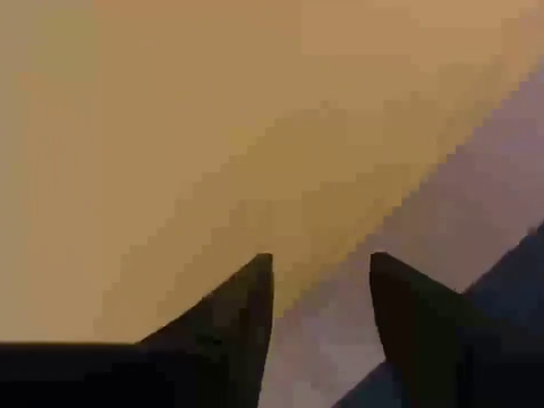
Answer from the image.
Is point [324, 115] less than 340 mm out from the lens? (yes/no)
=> Yes
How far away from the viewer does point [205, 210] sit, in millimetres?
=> Around 159 mm
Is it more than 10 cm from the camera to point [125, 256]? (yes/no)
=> Yes
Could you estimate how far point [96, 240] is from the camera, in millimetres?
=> Around 167 mm
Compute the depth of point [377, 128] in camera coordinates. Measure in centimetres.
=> Around 14.6 cm
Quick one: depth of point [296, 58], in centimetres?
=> Around 15.2 cm
